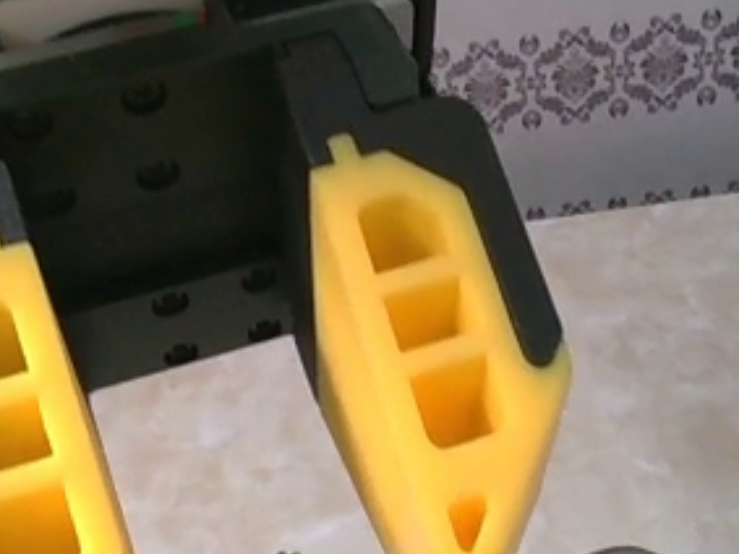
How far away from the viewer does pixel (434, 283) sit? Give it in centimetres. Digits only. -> 13.3
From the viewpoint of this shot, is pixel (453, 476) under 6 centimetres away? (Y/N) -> N.
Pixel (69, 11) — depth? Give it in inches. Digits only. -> 5.9
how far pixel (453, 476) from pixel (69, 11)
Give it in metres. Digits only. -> 0.087
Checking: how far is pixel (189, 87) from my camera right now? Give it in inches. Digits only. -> 5.7
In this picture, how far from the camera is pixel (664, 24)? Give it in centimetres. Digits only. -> 69.2
